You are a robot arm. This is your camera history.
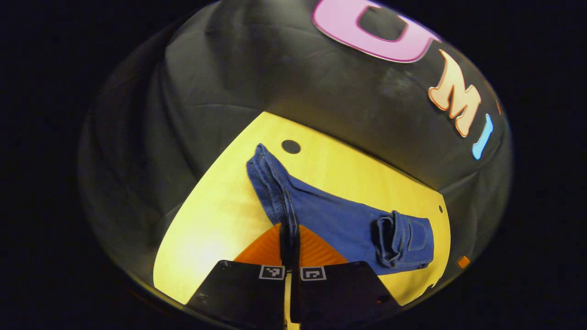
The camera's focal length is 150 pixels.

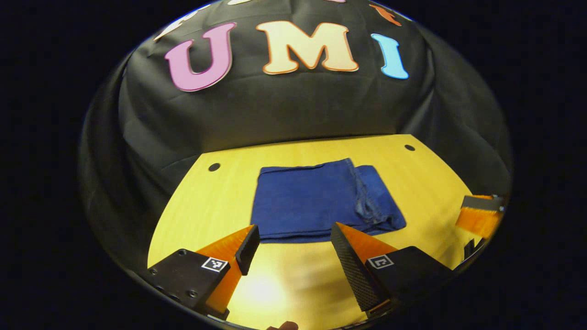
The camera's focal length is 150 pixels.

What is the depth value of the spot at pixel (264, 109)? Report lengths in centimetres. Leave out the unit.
45.7
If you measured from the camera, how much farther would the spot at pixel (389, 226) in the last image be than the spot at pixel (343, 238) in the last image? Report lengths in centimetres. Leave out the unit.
15.7
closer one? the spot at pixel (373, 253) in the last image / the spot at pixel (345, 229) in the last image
spot at pixel (373, 253) in the last image
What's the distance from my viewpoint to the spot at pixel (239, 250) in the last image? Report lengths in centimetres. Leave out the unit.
9.3
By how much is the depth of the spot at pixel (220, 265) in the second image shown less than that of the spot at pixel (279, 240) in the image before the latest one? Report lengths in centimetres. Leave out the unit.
4.5
